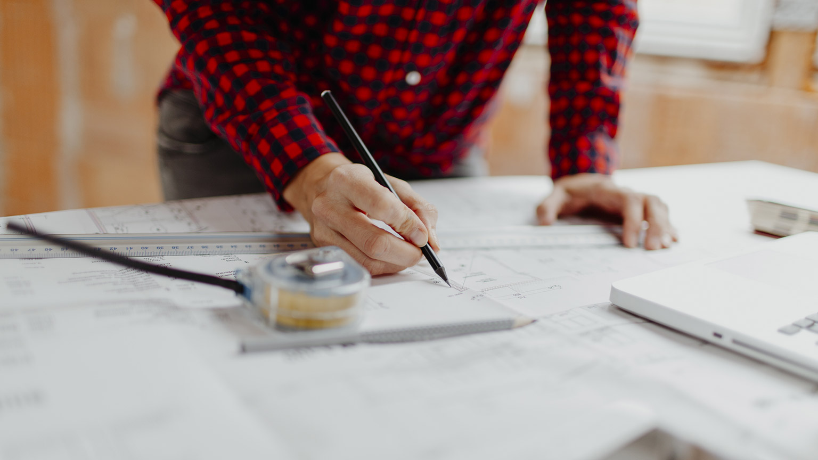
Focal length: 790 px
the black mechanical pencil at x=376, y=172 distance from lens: 55.1cm.
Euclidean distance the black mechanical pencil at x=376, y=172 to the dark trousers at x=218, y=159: 28.6cm.
